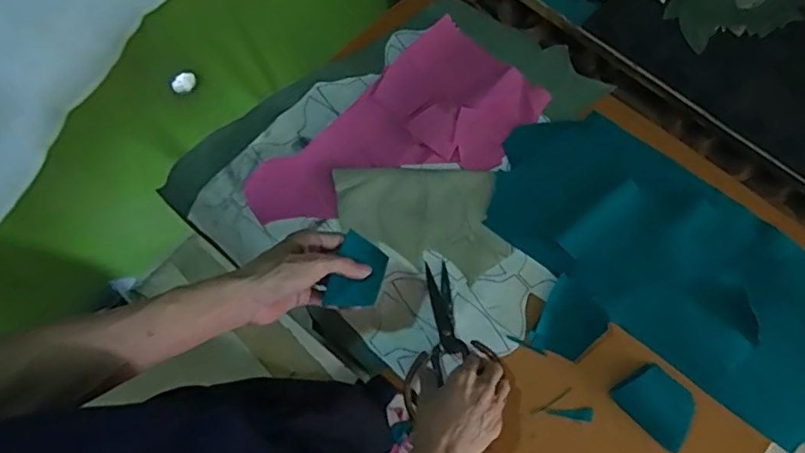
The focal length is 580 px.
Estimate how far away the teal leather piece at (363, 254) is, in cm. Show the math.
Endpoints: (362, 236), (328, 307)
True span ≈ 8.2 cm
Span in the image = √((362 − 328)² + (307 − 236)²) = 79 px
Depth = focal length × true span ÷ span in the image = 580 × 8.2 ÷ 79 = 60.2 cm
